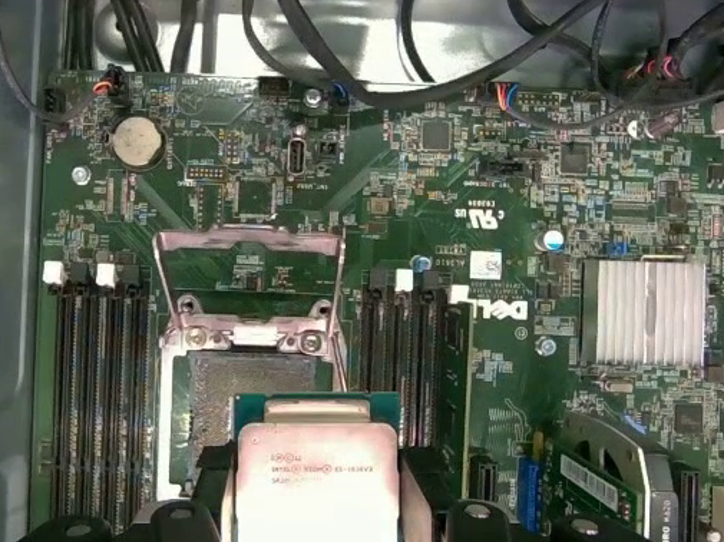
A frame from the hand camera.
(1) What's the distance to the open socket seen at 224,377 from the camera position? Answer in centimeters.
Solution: 23.1 centimeters
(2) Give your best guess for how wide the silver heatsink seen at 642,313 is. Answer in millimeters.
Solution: 48 millimeters
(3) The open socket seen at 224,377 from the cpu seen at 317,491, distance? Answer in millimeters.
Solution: 94 millimeters
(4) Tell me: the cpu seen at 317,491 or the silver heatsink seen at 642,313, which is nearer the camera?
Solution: the cpu
